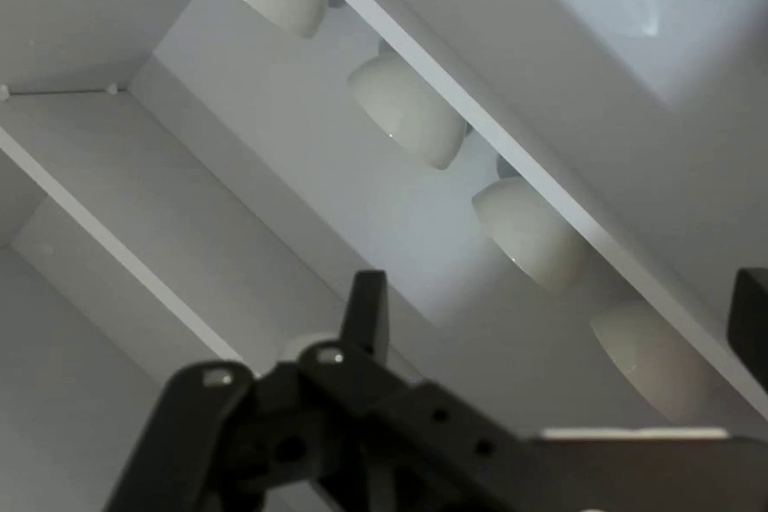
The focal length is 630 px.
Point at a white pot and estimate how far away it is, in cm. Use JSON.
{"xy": [534, 235], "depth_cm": 60.2}
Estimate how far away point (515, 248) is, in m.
0.600
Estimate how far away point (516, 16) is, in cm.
71.4
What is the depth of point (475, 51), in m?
0.733
